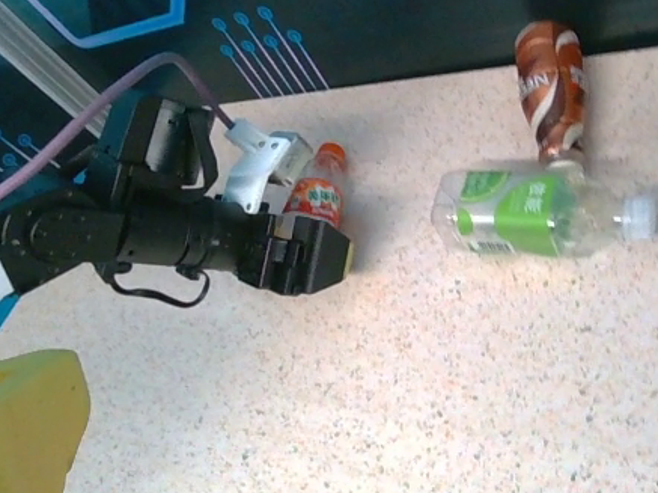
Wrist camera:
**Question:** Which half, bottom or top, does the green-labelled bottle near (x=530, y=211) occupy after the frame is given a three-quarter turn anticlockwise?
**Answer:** bottom

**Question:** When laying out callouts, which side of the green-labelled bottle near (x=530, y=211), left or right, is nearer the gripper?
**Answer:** left

